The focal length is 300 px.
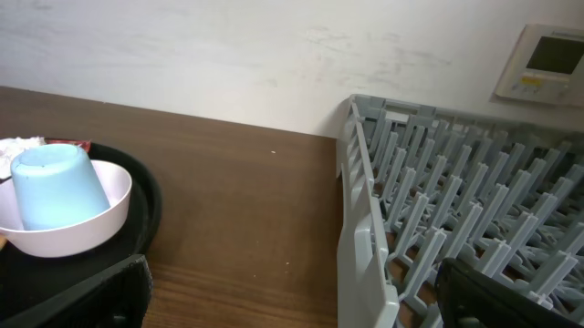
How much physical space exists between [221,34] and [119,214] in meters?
0.39

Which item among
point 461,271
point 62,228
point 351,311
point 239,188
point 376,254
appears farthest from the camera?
point 239,188

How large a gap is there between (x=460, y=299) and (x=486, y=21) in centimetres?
57.3

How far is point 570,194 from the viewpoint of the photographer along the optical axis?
469 millimetres

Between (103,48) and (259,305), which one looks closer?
(259,305)

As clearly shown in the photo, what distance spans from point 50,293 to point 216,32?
0.47m

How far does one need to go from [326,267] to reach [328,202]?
119 mm

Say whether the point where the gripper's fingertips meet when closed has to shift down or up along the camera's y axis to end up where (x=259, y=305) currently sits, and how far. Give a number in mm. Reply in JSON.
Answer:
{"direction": "down", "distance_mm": 97}

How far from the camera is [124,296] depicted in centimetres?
8.0

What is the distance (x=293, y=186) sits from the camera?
44.7 cm

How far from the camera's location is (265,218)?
1.236ft

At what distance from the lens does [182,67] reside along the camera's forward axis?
58.1cm

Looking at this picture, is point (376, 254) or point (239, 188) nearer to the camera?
point (376, 254)

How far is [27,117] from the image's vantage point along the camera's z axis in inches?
20.63

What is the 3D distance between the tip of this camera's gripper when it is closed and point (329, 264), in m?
0.25

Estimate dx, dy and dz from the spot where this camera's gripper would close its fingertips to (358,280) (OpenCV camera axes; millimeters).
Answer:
(54, 57, 136)

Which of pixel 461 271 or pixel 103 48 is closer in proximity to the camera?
pixel 461 271

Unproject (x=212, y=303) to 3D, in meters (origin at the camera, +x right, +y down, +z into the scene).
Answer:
(-0.070, 0.128, 0.267)

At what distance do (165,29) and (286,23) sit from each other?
22.9 cm

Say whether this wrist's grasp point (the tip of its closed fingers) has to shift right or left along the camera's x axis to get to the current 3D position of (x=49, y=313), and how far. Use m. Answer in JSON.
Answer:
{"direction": "left", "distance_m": 0.047}

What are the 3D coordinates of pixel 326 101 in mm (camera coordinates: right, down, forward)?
(73, -122, 587)

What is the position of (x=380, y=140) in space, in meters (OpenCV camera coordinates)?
(0.166, -0.040, 0.535)

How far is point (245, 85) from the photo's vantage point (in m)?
0.59

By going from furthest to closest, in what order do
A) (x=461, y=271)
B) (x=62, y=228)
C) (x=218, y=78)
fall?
(x=218, y=78) > (x=62, y=228) > (x=461, y=271)

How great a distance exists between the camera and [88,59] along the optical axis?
591 mm

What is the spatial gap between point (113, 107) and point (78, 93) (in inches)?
3.73

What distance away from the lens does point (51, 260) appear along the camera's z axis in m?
0.28
